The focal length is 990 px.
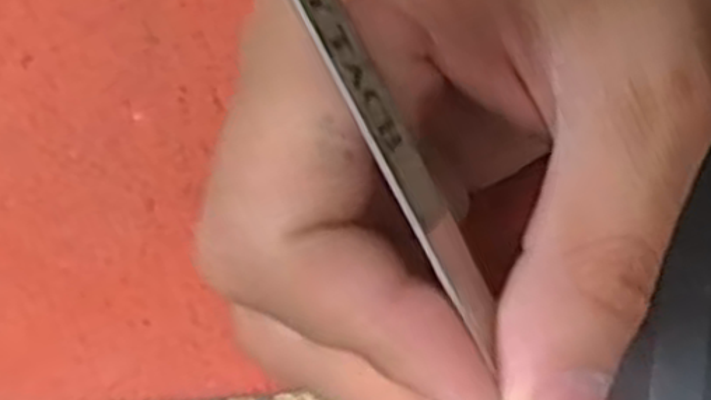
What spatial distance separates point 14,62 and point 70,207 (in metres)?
0.045

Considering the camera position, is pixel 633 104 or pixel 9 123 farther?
pixel 9 123

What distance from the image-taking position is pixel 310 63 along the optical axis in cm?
14.5

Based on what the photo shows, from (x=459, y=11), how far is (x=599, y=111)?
2.7 cm

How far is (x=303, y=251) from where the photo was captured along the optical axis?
0.461 feet

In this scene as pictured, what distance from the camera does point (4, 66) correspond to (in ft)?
0.904

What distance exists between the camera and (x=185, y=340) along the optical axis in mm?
238

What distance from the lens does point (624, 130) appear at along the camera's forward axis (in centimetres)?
15.3

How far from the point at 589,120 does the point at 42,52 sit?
6.58 inches

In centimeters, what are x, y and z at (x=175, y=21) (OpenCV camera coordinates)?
(-4.4, -4.5, 26.9)

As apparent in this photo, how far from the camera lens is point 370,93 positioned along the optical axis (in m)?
0.144

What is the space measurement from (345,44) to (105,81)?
139 mm

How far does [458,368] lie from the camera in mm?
146

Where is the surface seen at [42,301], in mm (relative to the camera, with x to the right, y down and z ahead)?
(-71, 24, 249)

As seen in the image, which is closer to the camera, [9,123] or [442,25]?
[442,25]

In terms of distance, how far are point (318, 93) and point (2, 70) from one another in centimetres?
15.5

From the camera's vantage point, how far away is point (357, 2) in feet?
0.481

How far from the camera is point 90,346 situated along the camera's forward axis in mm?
243

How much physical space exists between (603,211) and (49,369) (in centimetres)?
14.6

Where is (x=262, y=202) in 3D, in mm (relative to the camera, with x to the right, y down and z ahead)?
(-12, 0, 142)
